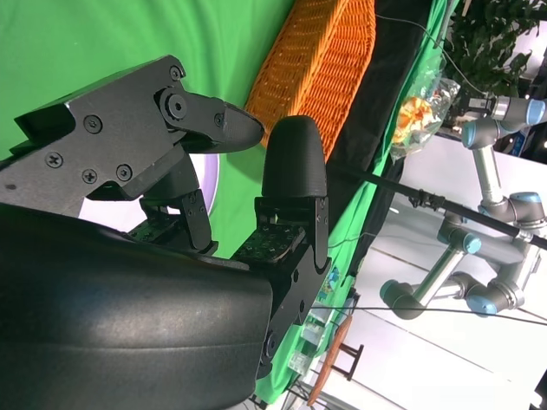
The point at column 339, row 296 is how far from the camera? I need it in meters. 1.307 meters.
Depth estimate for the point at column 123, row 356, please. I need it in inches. 2.5 inches.
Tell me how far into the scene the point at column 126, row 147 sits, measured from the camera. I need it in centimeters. 9.8 centimeters.
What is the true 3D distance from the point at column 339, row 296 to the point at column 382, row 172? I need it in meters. 0.512 meters.
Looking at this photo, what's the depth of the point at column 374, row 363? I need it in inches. 71.7 inches.
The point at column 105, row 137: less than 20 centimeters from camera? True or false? True.
